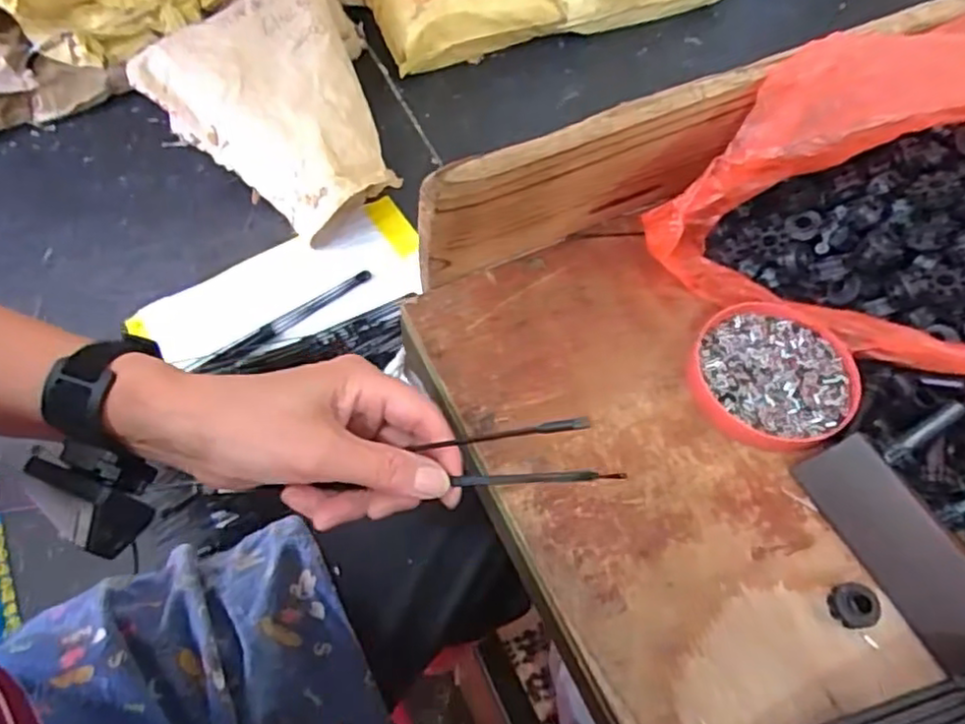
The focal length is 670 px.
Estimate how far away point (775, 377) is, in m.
0.343
